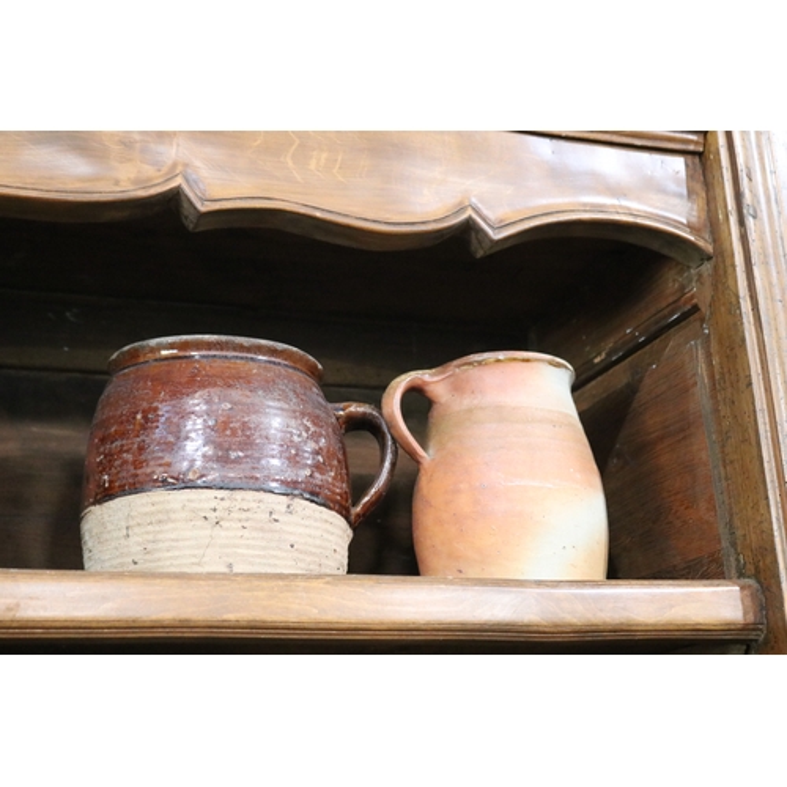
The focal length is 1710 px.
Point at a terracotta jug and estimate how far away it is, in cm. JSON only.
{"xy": [224, 461], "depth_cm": 135.4}
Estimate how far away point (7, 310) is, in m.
1.647
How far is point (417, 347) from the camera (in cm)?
174.9
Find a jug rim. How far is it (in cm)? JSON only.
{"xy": [213, 351], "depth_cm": 140.1}
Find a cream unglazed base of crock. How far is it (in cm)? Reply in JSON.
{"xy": [214, 534], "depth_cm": 133.4}
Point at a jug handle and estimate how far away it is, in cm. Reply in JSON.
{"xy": [386, 452], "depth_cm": 147.8}
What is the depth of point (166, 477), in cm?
134.8
